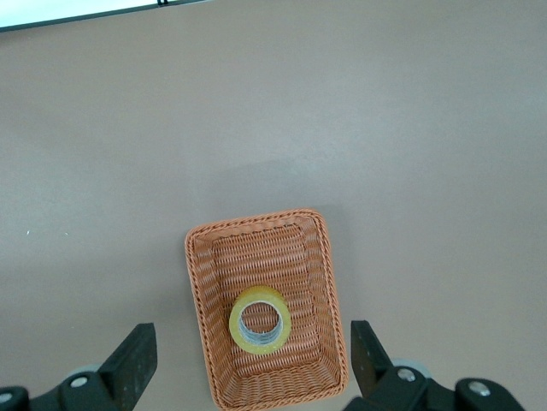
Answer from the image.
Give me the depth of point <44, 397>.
10.4 cm.
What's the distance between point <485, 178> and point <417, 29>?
30.4 cm.
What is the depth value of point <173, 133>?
60.5 cm.
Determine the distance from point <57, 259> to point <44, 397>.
61.2 cm.
